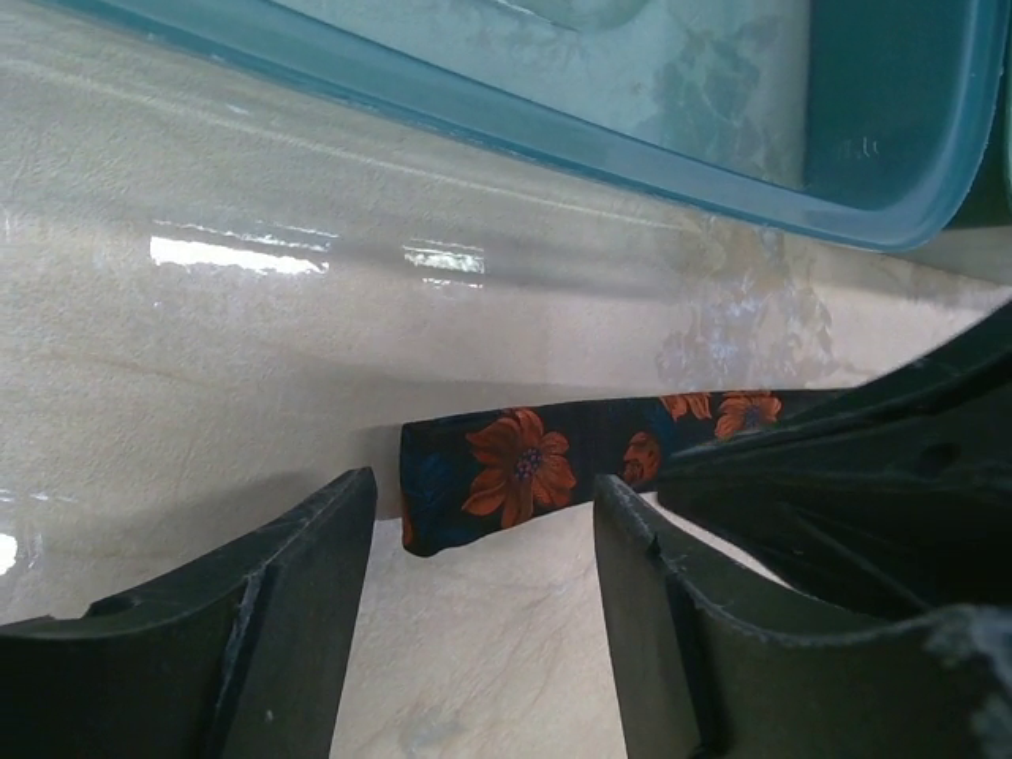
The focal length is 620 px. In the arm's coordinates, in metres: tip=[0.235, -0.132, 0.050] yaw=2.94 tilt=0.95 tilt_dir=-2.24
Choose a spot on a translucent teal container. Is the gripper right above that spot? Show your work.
Translucent teal container: pixel (830, 119)
Going straight down, the gripper lands at: (444, 474)
Gap right in the image ≈ 0.197 m
Gap up in the image ≈ 0.142 m
Image right, in the arm's axes = (cos(yaw), sin(yaw)) = (cos(2.94), sin(2.94)) = (-0.980, 0.200)
Image up, in the arm's axes = (-sin(yaw), cos(yaw)) = (-0.200, -0.980)
Move = gap right × image right + gap up × image up = 0.197 × (-0.980, 0.200) + 0.142 × (-0.200, -0.980) = (-0.221, -0.100) m
Goal = tip + move = (0.235, -0.132) + (-0.221, -0.100) = (0.014, -0.232) m
Length of the move = √((-0.221)² + (-0.100)²) = 0.243 m
Lined up (within 0.02 m)? 0.243 ≥ 0.02, so no
